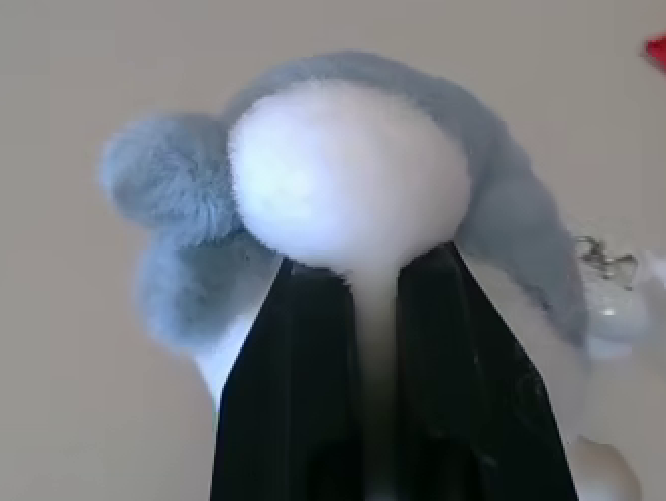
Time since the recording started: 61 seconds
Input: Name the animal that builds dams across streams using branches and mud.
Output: the beaver
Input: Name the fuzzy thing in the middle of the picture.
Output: a grey and white plush toy
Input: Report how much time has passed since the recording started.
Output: 61 seconds
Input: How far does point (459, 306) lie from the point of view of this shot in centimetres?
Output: 9.9 cm
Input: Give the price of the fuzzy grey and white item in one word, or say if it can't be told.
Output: unknown
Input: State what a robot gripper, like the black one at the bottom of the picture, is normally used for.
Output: It is used for grasping and holding objects.
